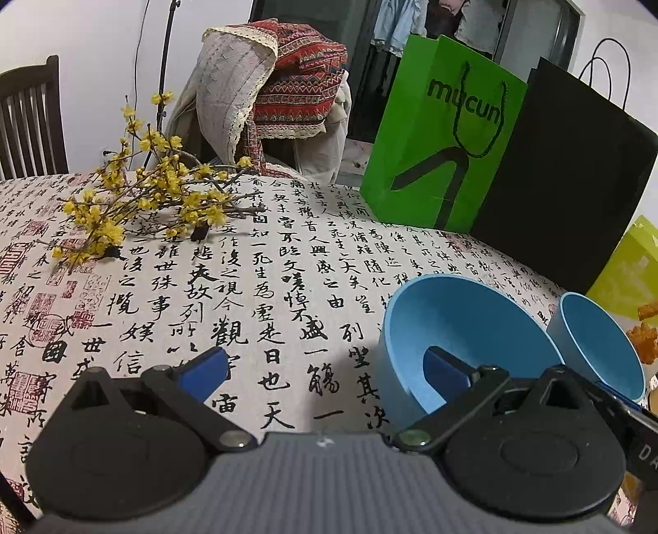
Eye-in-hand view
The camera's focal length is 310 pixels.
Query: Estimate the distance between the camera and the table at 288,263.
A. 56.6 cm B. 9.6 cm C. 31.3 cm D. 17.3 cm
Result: C
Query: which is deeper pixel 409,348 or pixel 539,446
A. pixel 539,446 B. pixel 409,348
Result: B
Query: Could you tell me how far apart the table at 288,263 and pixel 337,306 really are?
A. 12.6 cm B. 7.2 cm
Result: B
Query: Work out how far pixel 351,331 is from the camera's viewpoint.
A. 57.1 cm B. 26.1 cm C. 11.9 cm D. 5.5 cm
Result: B
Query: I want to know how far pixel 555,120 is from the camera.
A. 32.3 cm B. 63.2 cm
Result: A
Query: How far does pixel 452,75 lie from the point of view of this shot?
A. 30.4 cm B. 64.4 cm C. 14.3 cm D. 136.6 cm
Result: A
